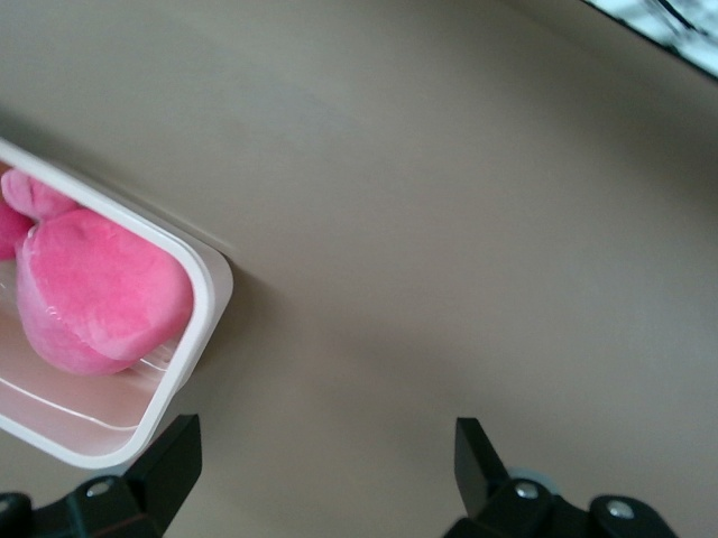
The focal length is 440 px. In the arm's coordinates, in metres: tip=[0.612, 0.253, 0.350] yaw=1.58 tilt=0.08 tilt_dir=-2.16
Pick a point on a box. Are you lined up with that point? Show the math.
Box: pixel (93, 423)
Spot straight below the gripper: (369, 300)
Error right in the picture: about -0.279 m
Error up in the picture: about -0.113 m
Picture right, in the arm's axes = (cos(yaw), sin(yaw)) = (cos(1.58), sin(1.58)) = (-0.009, 1.000)
Picture up, in the arm's axes = (-sin(yaw), cos(yaw)) = (-1.000, -0.009)
Move = error right * picture right + error up * picture up = -0.279 * (-0.009, 1.000) + (-0.113) * (-1.000, -0.009) = (0.116, -0.278) m
New position = tip + move = (0.612, 0.253) + (0.116, -0.278) = (0.728, -0.025) m
Length of the move = sqrt(0.116^2 + (-0.278)^2) = 0.301 m
Lined up (within 0.02 m)? 0.301 >= 0.02, so no
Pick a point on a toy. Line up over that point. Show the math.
Toy: pixel (103, 296)
Spot straight below the gripper: (369, 300)
Error right in the picture: about -0.244 m
Error up in the picture: about 0.020 m
Picture right, in the arm's axes = (cos(yaw), sin(yaw)) = (cos(1.58), sin(1.58)) = (-0.009, 1.000)
Picture up, in the arm's axes = (-sin(yaw), cos(yaw)) = (-1.000, -0.009)
Move = error right * picture right + error up * picture up = -0.244 * (-0.009, 1.000) + 0.020 * (-1.000, -0.009) = (-0.018, -0.244) m
New position = tip + move = (0.612, 0.253) + (-0.018, -0.244) = (0.594, 0.009) m
Length of the move = sqrt((-0.018)^2 + (-0.244)^2) = 0.245 m
Lined up before moving (within 0.02 m)? 0.245 >= 0.02, so no
